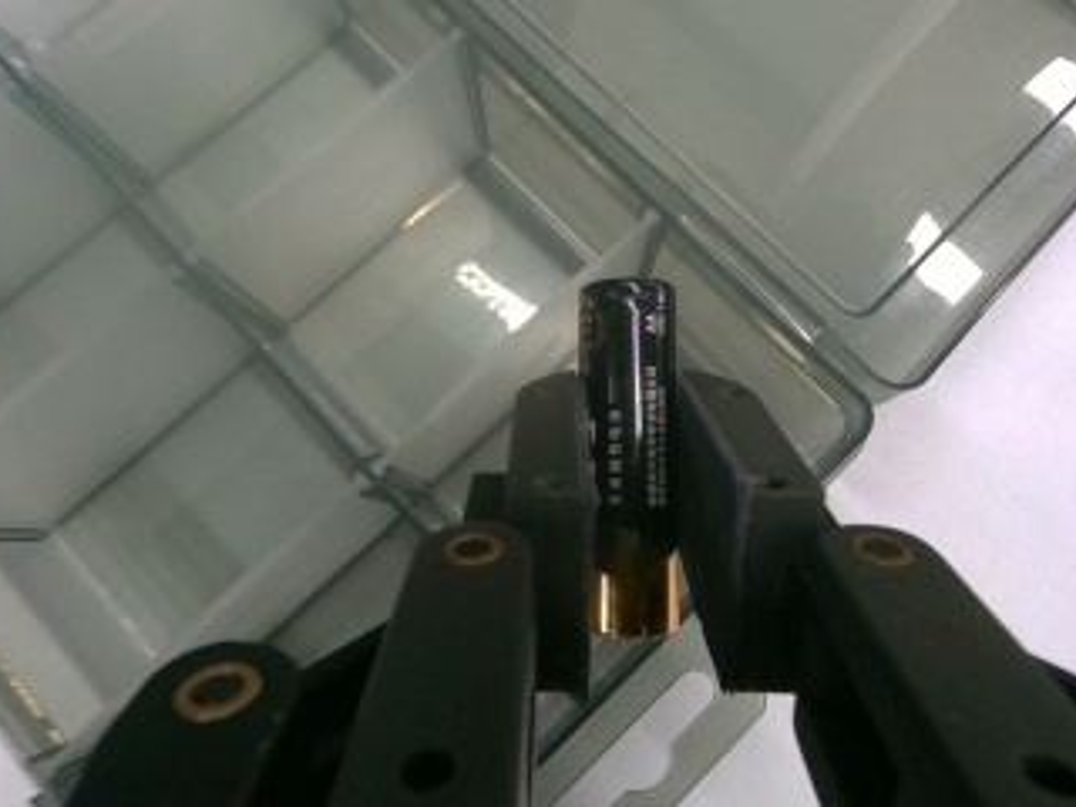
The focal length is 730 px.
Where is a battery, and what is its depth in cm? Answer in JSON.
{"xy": [627, 307], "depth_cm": 9.0}
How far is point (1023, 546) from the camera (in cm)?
15.2
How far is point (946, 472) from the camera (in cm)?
15.4
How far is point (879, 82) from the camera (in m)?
0.170
